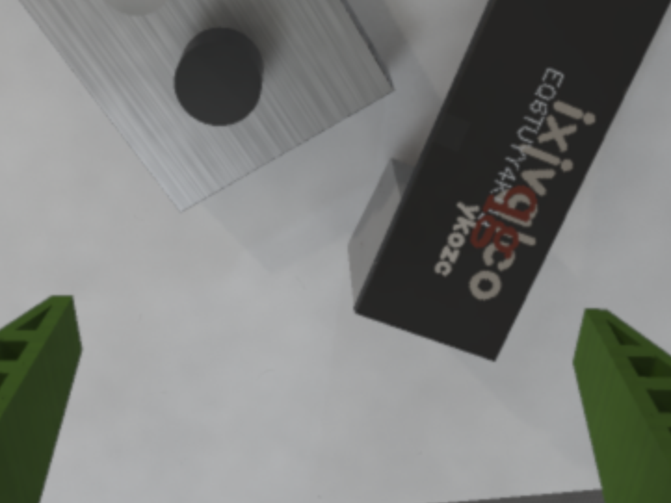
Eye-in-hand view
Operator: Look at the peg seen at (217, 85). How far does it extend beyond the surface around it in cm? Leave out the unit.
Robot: 1.5
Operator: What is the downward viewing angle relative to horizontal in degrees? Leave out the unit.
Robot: 61
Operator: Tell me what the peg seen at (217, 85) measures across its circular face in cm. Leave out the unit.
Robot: 2.4
